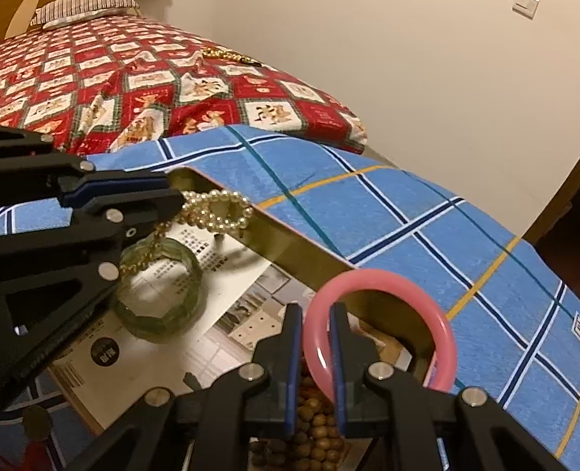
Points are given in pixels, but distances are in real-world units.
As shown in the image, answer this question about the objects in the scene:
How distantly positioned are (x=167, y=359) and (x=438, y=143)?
1.28 meters

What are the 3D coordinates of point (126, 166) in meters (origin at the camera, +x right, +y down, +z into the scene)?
(-0.143, -0.059, 0.234)

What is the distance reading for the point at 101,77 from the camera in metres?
0.41

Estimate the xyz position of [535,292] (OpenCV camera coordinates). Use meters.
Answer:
(0.234, 0.055, 0.220)

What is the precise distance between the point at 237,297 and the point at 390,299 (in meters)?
0.09

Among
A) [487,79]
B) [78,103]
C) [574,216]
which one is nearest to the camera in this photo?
[78,103]

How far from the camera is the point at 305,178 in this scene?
0.896 feet

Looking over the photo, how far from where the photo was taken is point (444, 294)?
0.21 metres

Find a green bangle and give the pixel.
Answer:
[161, 294]

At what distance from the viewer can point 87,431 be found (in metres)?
0.11

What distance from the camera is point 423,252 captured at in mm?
239

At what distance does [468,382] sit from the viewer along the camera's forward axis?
16.4 centimetres

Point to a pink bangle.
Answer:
(381, 329)

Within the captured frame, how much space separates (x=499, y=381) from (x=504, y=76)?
3.700 ft

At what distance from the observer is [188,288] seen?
170 mm

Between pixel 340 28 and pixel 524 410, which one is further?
pixel 340 28

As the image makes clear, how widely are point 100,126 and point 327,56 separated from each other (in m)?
1.36

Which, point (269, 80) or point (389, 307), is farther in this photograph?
point (269, 80)

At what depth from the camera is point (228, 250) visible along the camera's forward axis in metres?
0.21
